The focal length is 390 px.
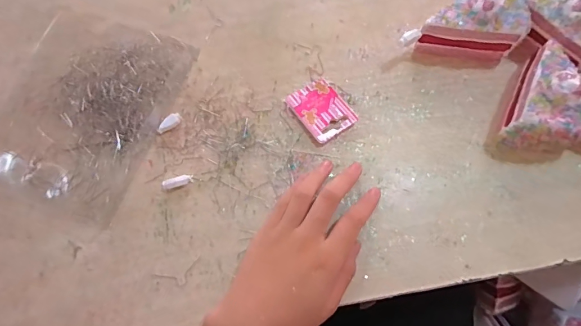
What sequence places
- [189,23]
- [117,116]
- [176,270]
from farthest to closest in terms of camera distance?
1. [189,23]
2. [117,116]
3. [176,270]

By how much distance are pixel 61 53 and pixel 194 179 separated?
196mm

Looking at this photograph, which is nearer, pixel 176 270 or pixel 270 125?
pixel 176 270

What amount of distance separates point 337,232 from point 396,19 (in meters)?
0.235

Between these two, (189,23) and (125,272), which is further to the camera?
(189,23)

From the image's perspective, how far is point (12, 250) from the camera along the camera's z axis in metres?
0.334

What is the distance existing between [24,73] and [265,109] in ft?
0.824

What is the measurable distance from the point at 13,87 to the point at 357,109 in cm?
34.7

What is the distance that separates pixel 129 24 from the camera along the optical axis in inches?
15.78

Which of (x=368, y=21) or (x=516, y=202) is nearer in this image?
(x=516, y=202)

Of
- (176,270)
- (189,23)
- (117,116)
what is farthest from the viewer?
(189,23)

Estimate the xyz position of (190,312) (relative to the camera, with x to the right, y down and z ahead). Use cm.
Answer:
(-8.4, 12.4, 32.2)

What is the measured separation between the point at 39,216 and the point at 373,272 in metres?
0.297

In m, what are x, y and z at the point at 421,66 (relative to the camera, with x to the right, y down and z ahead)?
(0.129, -0.096, 0.392)

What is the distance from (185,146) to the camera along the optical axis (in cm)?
36.1

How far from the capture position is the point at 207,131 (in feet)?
1.202

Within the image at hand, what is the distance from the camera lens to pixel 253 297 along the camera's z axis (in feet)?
0.929

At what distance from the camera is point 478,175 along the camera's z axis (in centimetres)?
35.8

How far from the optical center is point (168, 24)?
15.72 inches

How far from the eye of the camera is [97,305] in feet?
1.051

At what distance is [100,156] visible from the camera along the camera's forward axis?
0.355 meters

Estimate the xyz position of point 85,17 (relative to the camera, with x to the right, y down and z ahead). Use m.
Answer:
(-0.220, -0.156, 0.401)
